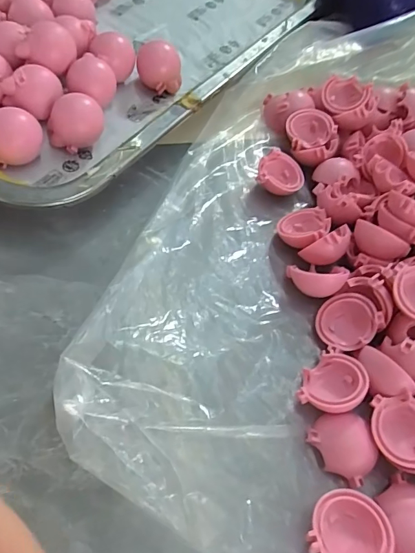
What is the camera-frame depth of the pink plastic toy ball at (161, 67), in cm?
29.4
